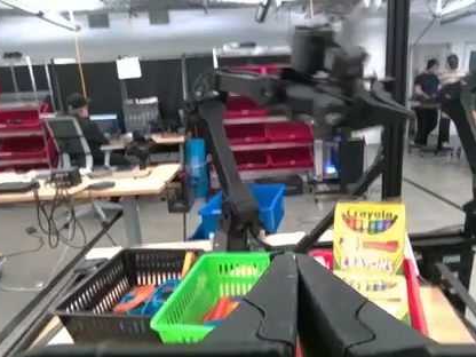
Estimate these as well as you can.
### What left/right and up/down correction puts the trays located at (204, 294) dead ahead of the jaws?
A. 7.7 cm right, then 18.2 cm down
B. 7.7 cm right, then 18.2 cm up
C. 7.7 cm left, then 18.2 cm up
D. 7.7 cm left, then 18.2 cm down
D.

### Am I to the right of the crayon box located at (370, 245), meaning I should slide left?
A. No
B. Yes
A.

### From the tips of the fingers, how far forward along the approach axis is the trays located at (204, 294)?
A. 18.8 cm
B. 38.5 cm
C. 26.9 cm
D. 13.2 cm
C.

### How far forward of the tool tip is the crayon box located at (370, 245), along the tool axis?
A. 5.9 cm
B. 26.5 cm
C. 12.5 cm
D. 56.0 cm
B.

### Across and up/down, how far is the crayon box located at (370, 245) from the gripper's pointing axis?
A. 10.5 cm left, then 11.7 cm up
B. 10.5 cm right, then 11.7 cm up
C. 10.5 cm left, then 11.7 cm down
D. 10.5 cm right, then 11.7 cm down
D.

